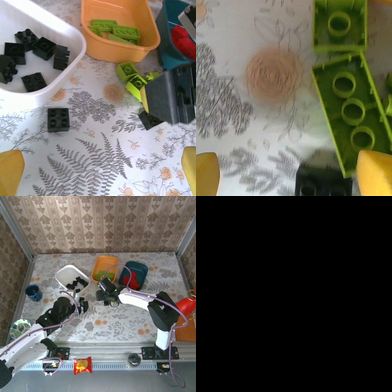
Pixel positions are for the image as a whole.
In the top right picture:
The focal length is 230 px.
the long green brick at x=352, y=111 offset from the gripper tips along pointing direction:
4.3 cm
the long green brick at x=352, y=111 lateral side relative to the gripper:
right
